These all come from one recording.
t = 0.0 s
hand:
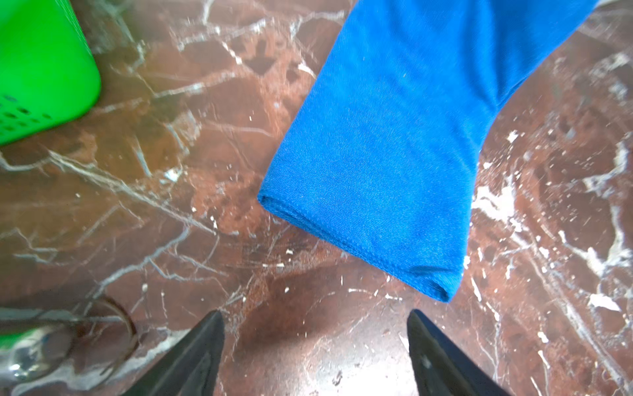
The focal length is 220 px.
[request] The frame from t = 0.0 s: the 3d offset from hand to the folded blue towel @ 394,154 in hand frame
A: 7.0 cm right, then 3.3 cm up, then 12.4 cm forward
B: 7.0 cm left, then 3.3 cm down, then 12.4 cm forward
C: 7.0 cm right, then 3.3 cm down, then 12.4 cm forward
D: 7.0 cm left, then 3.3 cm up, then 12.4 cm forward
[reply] A
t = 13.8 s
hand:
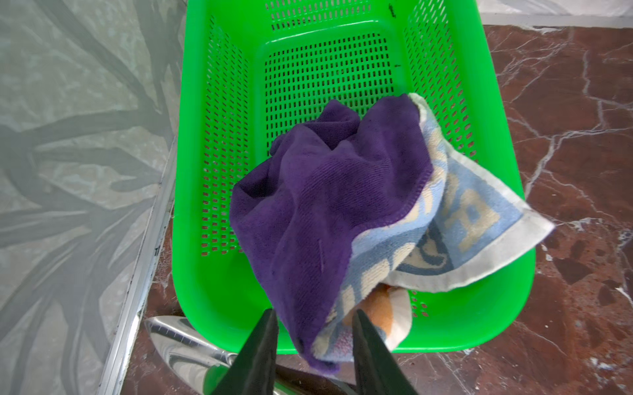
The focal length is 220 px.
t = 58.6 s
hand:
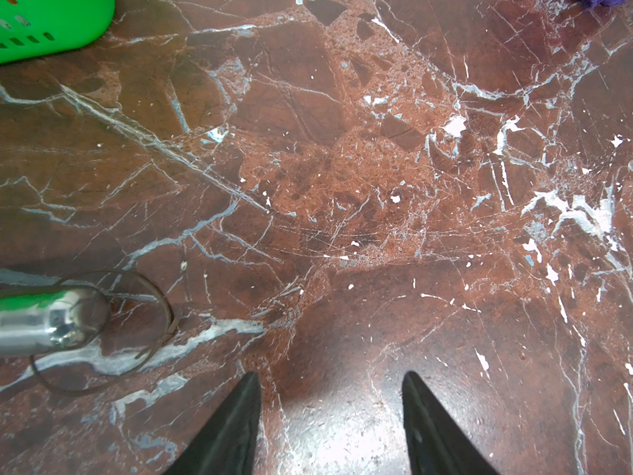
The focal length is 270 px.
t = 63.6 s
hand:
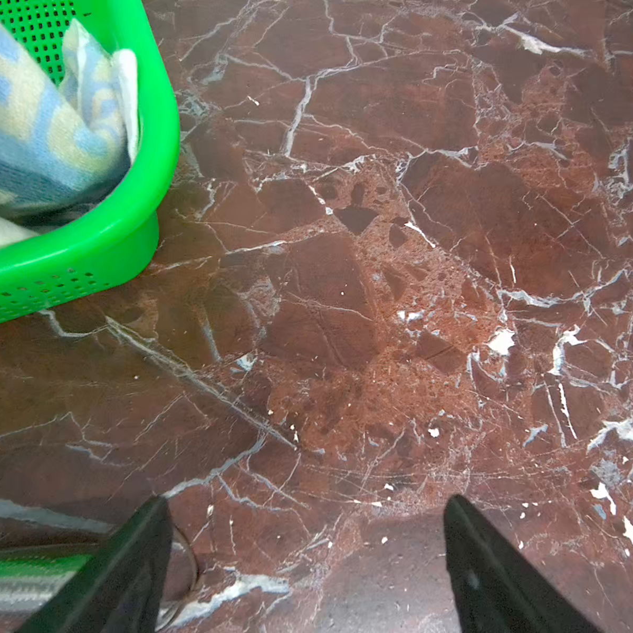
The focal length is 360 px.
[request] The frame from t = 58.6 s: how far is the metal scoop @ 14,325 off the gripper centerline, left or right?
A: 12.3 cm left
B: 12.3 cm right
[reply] A
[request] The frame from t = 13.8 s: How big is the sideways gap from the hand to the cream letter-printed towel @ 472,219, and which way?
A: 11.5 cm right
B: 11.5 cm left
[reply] A
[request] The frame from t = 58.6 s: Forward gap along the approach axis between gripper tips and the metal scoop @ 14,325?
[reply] 1.9 cm.
